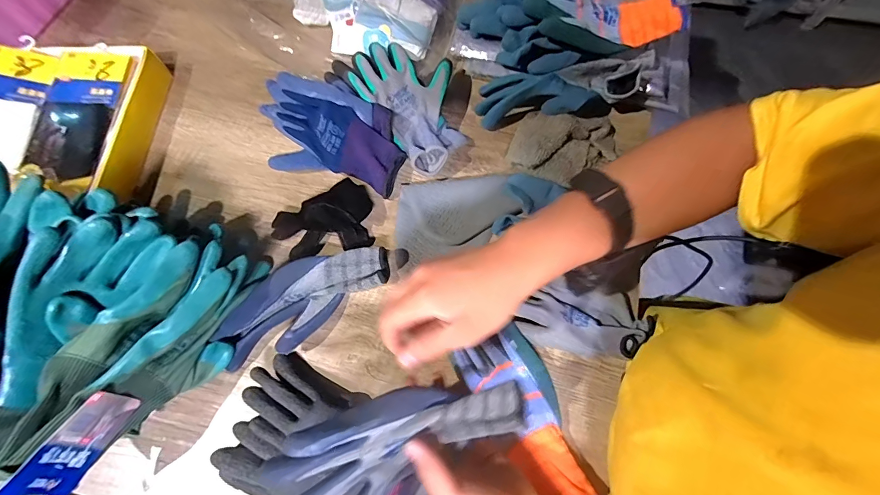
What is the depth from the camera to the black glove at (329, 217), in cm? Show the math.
Edges: (271, 226), (373, 207)
Real size across the line of sight ~ 13.0 cm
Apparent size = sqrt((373 - 271)**2 + (226 - 207)**2) = 104 px
Focal length ~ 390 px
Depth = focal length * real size / apparent size = 390 * 13.0 / 104 = 48.8 cm
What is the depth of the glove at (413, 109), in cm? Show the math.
Edges: (356, 53), (443, 168)
Real size across the line of sight ~ 20.0 cm
Apparent size = sqrt((443 - 356)**2 + (168 - 53)**2) = 144 px
Depth = focal length * real size / apparent size = 390 * 20.0 / 144 = 54.2 cm
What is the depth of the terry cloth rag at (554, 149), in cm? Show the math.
Edges: (507, 147), (617, 154)
Real size across the line of sight ~ 15.0 cm
Apparent size = sqrt((617 - 507)**2 + (154 - 147)**2) = 110 px
Depth = focal length * real size / apparent size = 390 * 15.0 / 110 = 53.2 cm
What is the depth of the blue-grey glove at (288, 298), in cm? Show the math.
Edges: (225, 368), (386, 249)
Real size across the line of sight ~ 23.2 cm
Apparent size = sqrt((386 - 225)**2 + (368 - 249)**2) = 200 px
Depth = focal length * real size / apparent size = 390 * 23.2 / 200 = 45.2 cm
